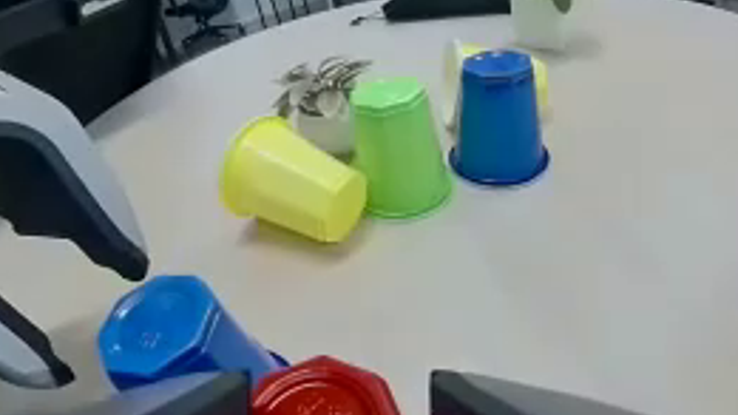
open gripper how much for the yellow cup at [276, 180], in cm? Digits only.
5.1
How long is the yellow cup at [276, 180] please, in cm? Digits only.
9.3
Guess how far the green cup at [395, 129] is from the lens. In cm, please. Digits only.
25.4
